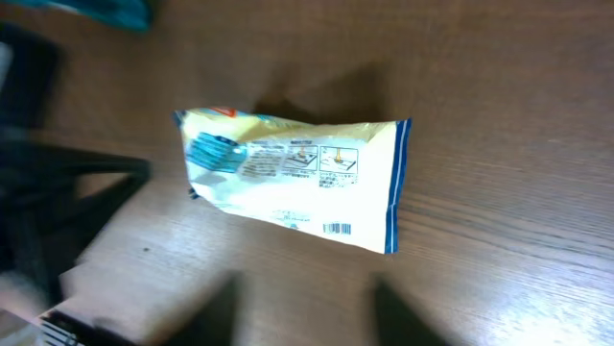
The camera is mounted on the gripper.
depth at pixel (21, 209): 13.6 cm
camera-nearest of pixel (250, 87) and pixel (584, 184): Pixel (584, 184)
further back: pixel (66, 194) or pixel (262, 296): Pixel (262, 296)
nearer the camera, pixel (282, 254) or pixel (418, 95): Pixel (418, 95)
